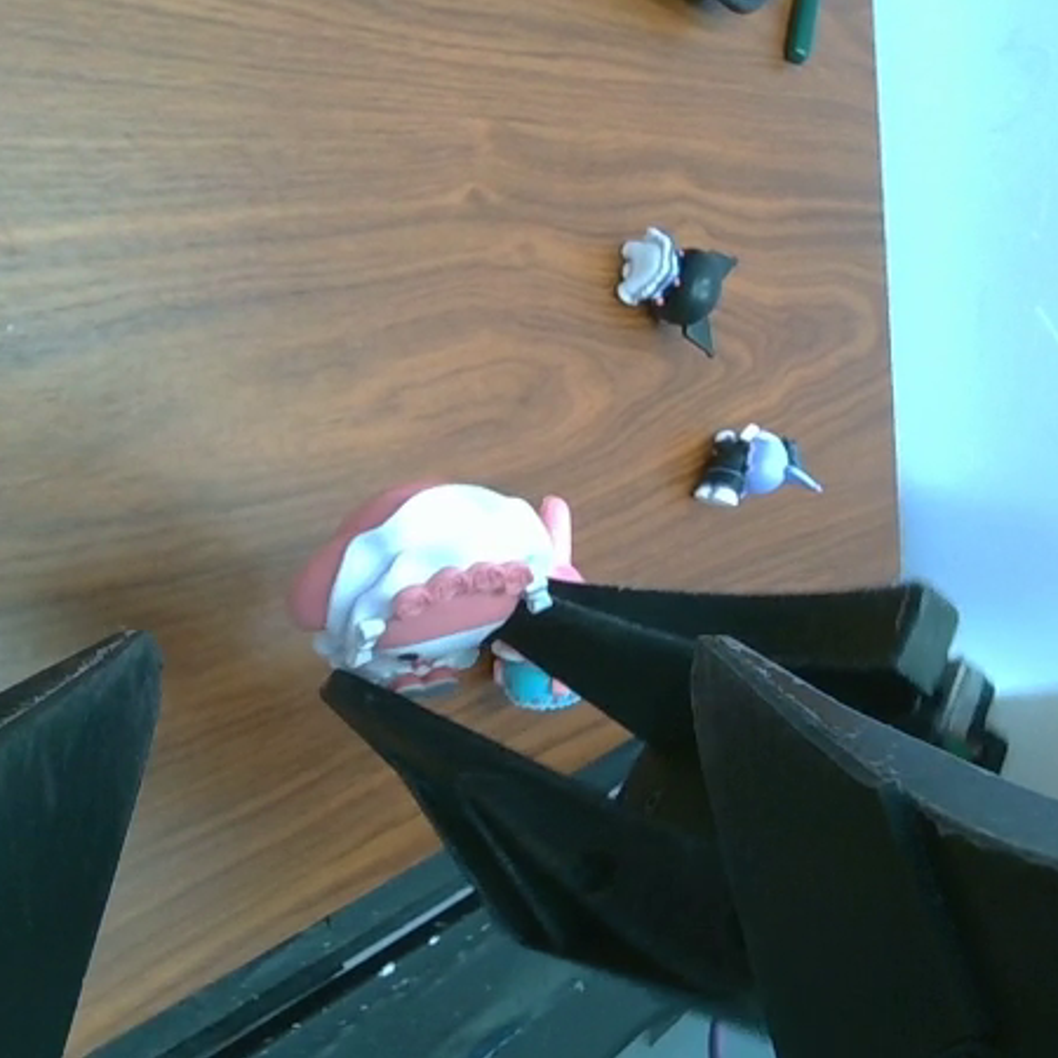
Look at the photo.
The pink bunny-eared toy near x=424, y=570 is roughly 5 centimeters across.
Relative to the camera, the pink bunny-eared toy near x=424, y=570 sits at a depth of 18 centimeters.
